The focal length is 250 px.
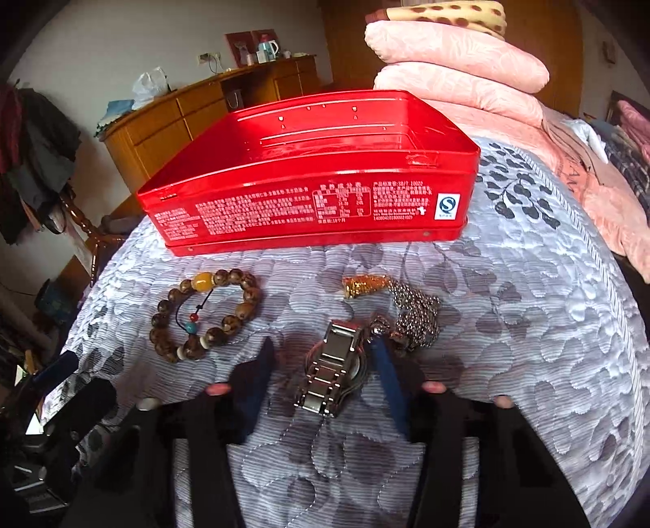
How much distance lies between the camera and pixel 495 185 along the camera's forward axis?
0.663ft

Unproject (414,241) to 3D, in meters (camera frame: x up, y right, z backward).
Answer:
(0.025, 0.062, -0.164)

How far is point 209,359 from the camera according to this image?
0.129 m

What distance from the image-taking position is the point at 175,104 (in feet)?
3.397

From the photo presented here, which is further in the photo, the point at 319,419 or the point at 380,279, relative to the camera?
the point at 380,279

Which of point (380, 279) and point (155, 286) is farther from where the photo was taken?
point (155, 286)

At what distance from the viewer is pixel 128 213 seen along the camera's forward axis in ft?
4.475

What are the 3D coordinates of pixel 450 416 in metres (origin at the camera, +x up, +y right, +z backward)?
(-0.043, 0.039, -0.062)

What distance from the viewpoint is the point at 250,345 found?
0.436 feet

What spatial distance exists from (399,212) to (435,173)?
0.035 m

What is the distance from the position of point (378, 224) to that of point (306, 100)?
0.787ft

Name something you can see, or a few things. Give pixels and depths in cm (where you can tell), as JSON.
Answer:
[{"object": "silver metal watch", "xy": [333, 365], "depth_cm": 10.7}, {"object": "gold pendant", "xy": [360, 286], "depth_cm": 14.2}, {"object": "open red tin box", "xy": [308, 195], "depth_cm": 14.2}, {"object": "spotted blanket", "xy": [451, 16]}, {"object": "brown bead bracelet", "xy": [204, 314]}, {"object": "silver chain", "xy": [418, 319]}]

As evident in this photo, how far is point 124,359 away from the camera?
0.132 meters

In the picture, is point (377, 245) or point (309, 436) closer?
point (309, 436)

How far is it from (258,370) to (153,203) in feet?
0.481

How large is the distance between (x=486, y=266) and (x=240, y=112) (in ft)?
1.140

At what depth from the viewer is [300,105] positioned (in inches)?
10.94

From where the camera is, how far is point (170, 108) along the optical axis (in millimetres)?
1020
